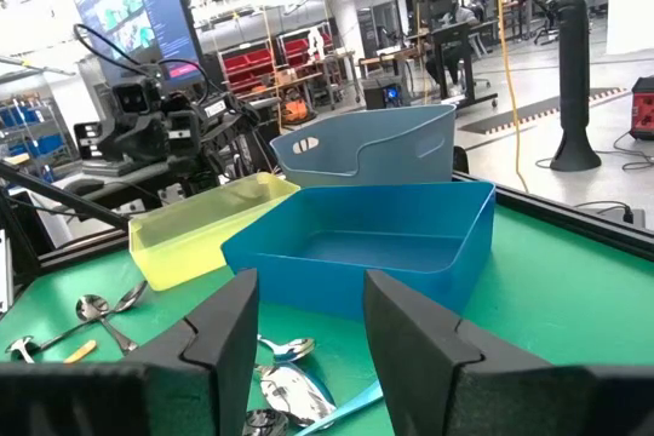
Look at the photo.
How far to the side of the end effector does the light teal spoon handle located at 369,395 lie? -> Right: 0.064 m.
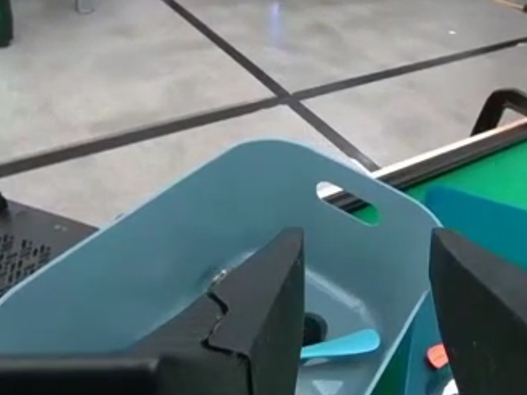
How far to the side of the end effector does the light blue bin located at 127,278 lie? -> Left: 0.139 m.
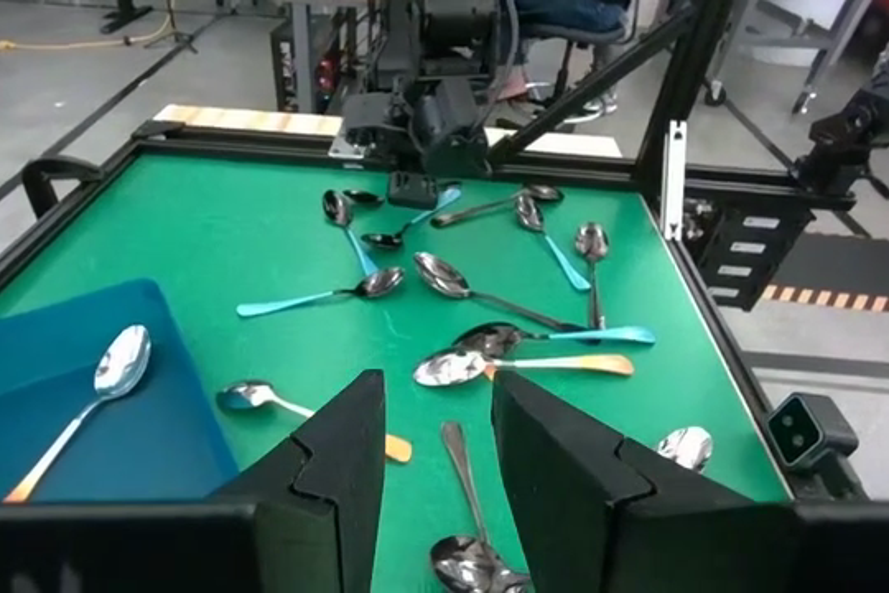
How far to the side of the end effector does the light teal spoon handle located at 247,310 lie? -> Left: 0.153 m.
